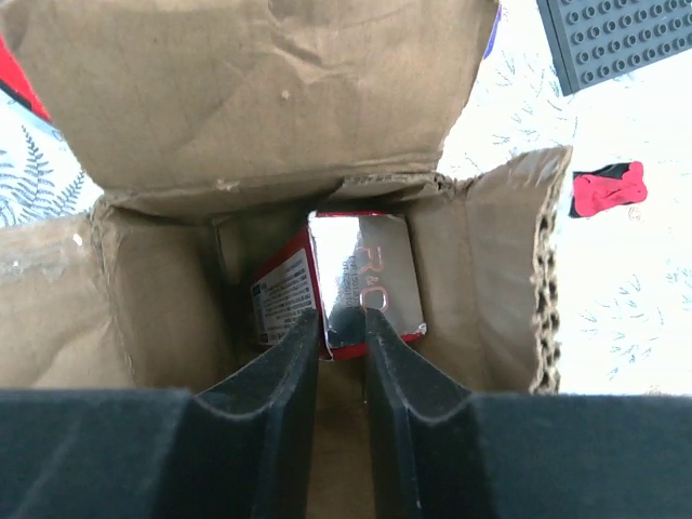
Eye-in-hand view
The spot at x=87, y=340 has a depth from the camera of 10.6 centimeters.
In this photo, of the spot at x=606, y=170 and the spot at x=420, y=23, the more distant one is the spot at x=606, y=170.
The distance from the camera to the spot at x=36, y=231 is 10.1 centimeters.
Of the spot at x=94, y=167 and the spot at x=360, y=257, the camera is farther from the spot at x=360, y=257.
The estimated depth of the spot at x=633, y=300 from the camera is 40.1 centimeters.
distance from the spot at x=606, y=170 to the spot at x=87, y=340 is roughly 41.8 centimeters
